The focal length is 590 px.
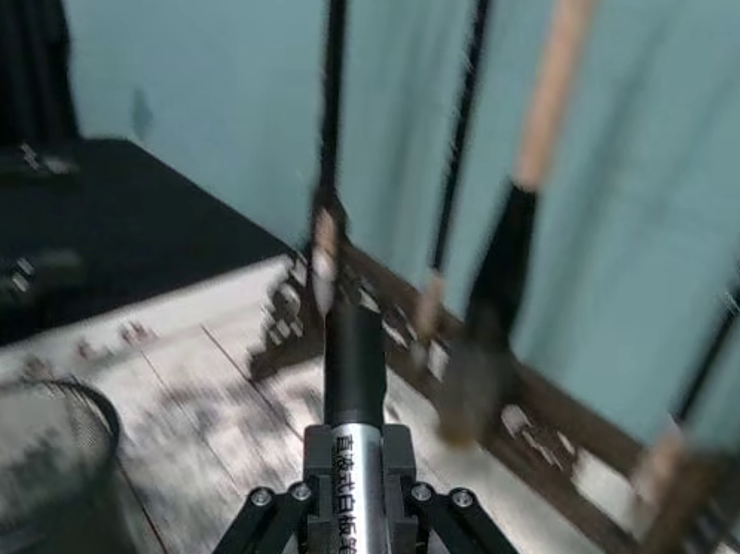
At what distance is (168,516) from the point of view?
28.9 cm

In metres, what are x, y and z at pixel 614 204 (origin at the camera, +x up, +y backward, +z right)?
(0.041, -0.337, 0.137)

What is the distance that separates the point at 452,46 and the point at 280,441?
26.4cm

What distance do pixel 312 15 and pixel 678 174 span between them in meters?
0.29

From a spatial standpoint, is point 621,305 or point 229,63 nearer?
point 621,305

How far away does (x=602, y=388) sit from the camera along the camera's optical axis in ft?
1.26

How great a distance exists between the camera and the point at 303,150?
1.664ft

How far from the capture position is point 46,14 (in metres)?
0.79

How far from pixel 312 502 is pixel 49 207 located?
1.589 feet

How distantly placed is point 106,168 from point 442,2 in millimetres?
396

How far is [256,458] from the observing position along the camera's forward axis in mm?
320

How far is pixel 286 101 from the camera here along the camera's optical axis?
1.646 ft

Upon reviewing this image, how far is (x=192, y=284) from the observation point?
443 millimetres

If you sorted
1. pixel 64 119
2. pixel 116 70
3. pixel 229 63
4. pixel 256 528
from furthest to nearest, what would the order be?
pixel 64 119 → pixel 116 70 → pixel 229 63 → pixel 256 528

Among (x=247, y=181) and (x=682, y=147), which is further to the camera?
(x=247, y=181)

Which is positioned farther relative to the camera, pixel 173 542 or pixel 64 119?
pixel 64 119

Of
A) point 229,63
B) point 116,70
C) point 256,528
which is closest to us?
point 256,528

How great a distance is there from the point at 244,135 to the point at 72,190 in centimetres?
17.5

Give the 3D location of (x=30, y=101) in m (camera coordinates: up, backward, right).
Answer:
(0.278, -0.879, -0.539)

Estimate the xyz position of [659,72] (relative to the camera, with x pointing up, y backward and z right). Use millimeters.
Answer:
(103, -298, 144)

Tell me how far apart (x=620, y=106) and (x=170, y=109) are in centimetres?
49.1

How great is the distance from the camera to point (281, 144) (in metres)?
0.53

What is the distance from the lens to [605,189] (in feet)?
1.11
